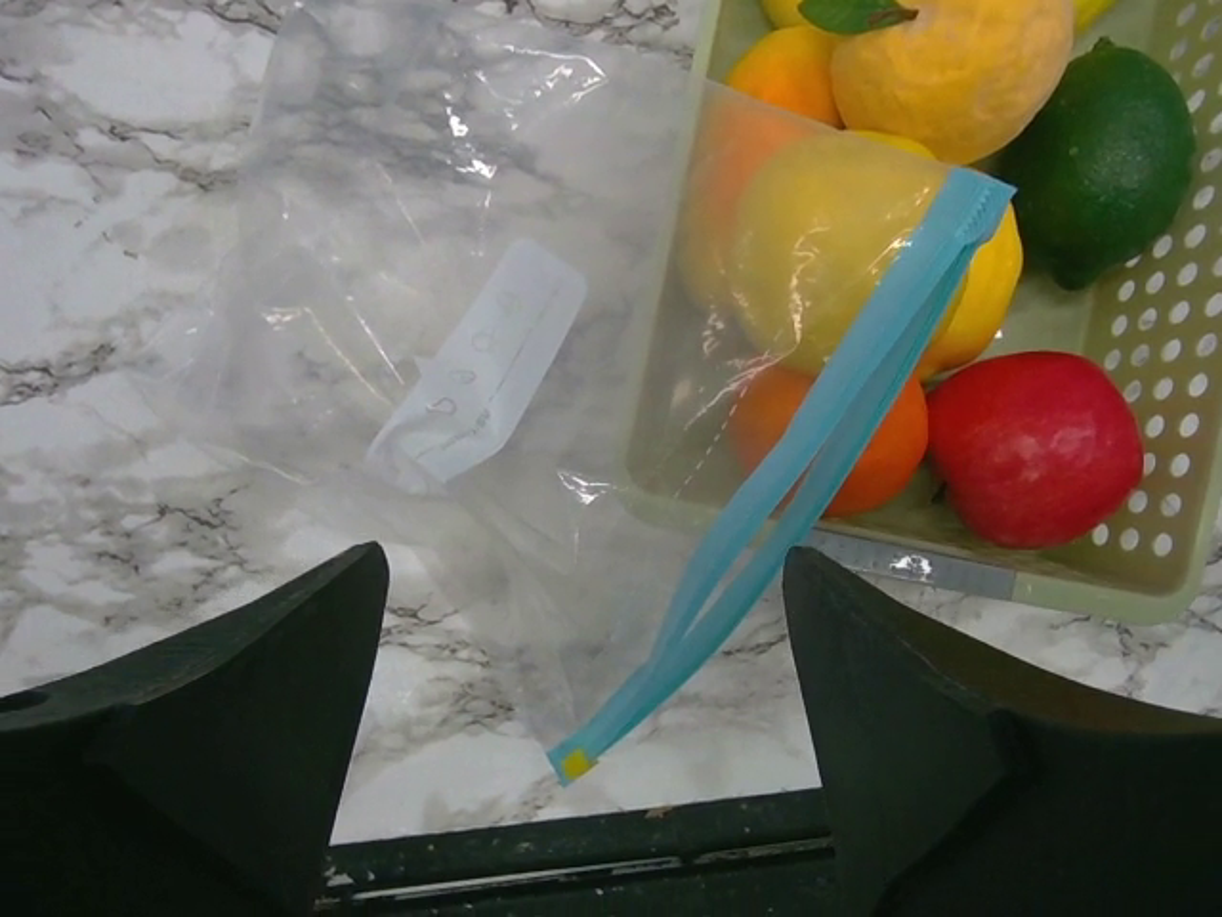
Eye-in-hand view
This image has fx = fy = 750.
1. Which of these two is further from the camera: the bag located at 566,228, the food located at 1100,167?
the bag
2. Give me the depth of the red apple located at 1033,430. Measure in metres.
0.262 m
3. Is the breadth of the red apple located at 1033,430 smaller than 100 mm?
yes
